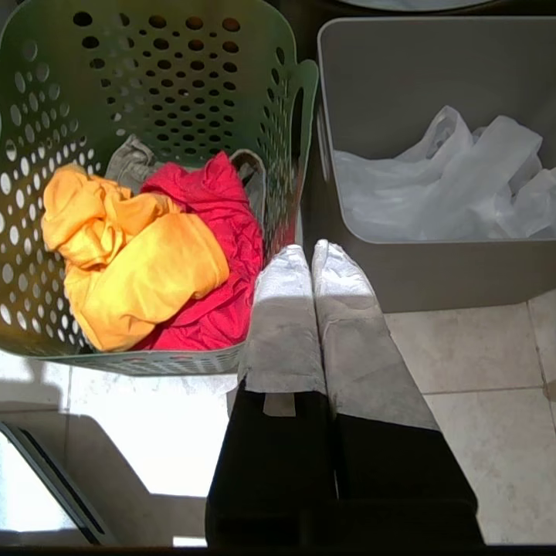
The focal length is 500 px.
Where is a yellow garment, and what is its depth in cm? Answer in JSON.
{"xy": [140, 249], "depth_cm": 54.9}
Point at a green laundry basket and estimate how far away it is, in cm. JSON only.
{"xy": [175, 72], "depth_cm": 59.2}
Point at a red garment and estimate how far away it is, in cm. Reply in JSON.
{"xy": [209, 325], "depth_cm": 56.9}
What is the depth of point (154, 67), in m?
0.59
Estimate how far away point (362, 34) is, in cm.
52.8
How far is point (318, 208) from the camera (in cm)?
54.8
